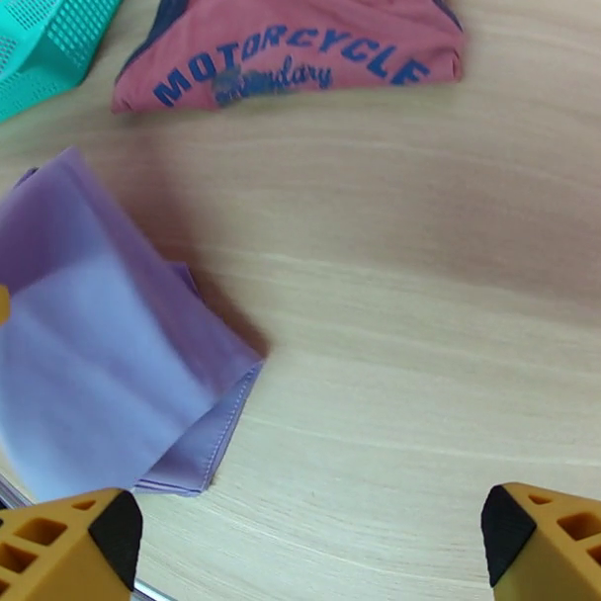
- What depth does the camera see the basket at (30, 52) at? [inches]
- 10.2 in
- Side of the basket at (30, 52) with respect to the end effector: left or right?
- Left
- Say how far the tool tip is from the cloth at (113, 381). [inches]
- 7.0 in
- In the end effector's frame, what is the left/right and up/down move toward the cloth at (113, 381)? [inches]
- Left by 4.6 in and down by 2.2 in
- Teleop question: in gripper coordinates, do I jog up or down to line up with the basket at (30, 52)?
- Up
